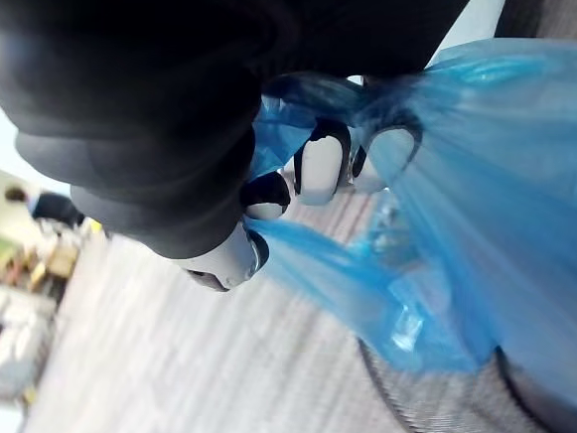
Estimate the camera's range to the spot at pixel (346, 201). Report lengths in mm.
647

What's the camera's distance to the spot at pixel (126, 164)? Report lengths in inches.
2.1

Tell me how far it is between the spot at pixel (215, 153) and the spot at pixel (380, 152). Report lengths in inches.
1.9

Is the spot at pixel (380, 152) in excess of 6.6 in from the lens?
No.

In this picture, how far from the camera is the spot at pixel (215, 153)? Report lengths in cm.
6.2

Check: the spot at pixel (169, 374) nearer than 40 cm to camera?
No.

